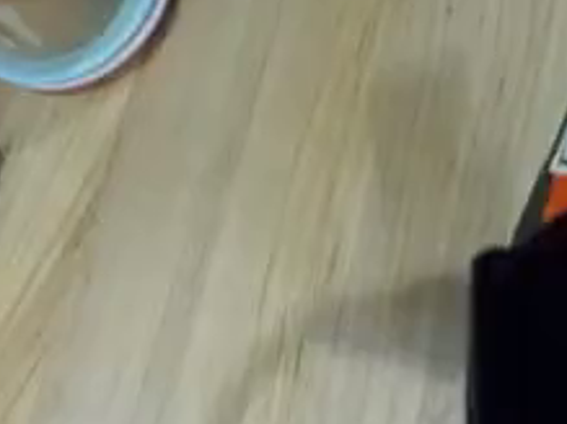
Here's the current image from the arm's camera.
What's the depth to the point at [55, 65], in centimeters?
Roughly 32.8 centimeters.
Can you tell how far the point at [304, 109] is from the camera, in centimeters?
Roughly 31.1 centimeters.
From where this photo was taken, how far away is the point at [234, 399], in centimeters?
Roughly 30.1 centimeters.
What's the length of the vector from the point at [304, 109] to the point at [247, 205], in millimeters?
Roughly 36 millimeters.
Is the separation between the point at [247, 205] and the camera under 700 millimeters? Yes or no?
Yes.
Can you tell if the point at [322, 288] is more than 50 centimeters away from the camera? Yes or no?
No.
